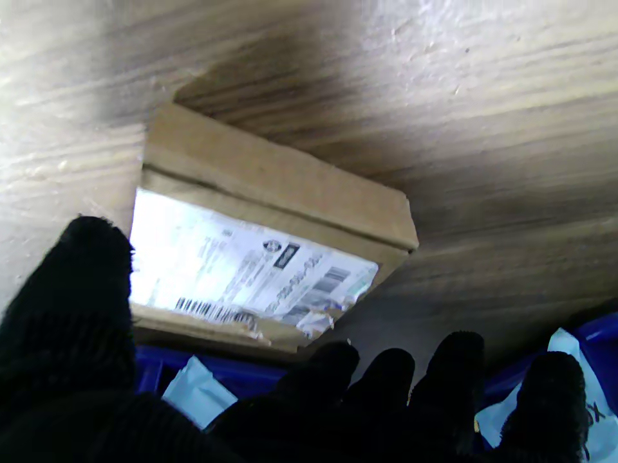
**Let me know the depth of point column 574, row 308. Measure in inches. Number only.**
9

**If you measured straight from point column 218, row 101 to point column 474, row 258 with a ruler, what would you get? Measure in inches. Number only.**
6

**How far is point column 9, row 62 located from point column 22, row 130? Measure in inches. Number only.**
1

